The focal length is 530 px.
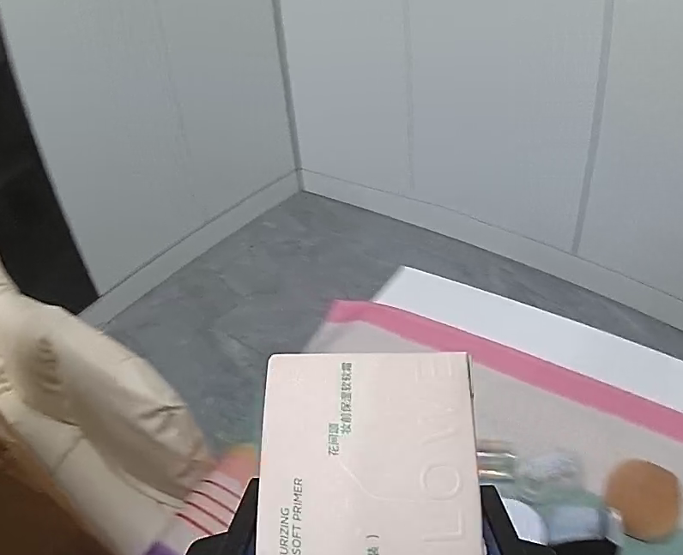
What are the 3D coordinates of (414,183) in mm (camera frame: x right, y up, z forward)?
(196, 259, 1415)

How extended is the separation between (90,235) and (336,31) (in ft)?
2.65

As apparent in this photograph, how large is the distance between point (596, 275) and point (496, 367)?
0.87m

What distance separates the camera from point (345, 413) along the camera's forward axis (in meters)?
0.10

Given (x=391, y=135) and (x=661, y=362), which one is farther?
(x=391, y=135)

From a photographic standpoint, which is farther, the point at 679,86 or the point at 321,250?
the point at 321,250

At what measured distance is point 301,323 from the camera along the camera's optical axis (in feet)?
4.00

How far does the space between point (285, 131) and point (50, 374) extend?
126.8 cm

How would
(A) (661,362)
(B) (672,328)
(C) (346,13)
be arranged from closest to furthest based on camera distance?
(A) (661,362) → (B) (672,328) → (C) (346,13)

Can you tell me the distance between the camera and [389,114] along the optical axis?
4.404 ft

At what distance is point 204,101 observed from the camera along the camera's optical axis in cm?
132.0

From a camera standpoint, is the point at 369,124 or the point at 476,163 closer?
the point at 476,163

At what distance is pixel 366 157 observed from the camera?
1.48 meters

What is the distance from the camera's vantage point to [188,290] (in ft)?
4.49

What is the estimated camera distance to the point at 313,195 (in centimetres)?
170.1

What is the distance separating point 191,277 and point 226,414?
0.51 meters

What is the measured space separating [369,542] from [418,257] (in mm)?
1310

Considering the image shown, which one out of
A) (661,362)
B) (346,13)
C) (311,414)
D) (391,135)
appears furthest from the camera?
(391,135)

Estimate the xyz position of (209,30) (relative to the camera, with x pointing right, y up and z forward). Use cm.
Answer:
(-34.1, 65.1, 124.0)

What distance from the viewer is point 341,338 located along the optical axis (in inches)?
19.64

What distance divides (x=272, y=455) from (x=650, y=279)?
1.22 m

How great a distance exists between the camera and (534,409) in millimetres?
409

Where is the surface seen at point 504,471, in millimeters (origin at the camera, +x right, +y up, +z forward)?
(120, -140, 355)
